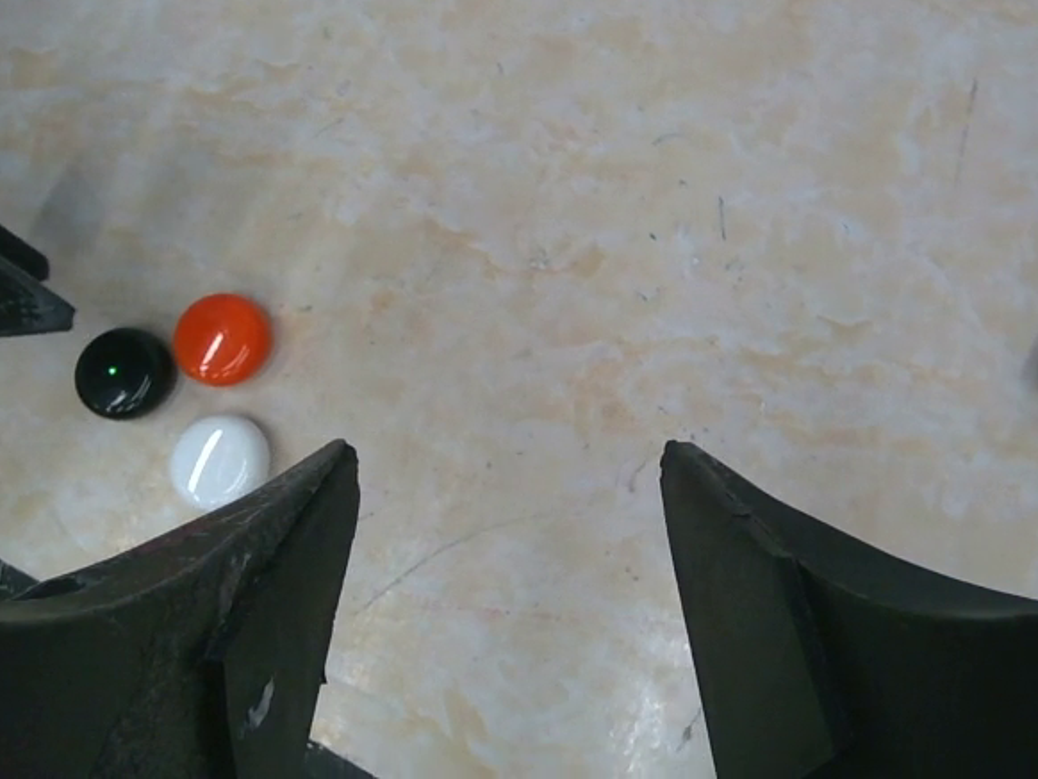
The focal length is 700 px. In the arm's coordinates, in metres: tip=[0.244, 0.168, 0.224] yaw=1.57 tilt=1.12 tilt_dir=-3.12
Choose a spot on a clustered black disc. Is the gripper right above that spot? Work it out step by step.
Clustered black disc: pixel (127, 371)
Spot straight below the gripper: (535, 497)
Error right in the picture ~ -0.207 m
Error up in the picture ~ 0.060 m
Picture right, in the arm's axes = (cos(yaw), sin(yaw)) = (cos(1.57), sin(1.57)) = (0.001, 1.000)
Picture up, in the arm's axes = (-sin(yaw), cos(yaw)) = (-1.000, 0.001)
Move = error right * picture right + error up * picture up = -0.207 * (0.001, 1.000) + 0.060 * (-1.000, 0.001) = (-0.060, -0.207) m
New position = tip + move = (0.244, 0.168) + (-0.060, -0.207) = (0.184, -0.039) m
Length of the move = sqrt((-0.060)**2 + (-0.207)**2) = 0.216 m
Lined up (within 0.02 m)? 0.216 >= 0.02, so no
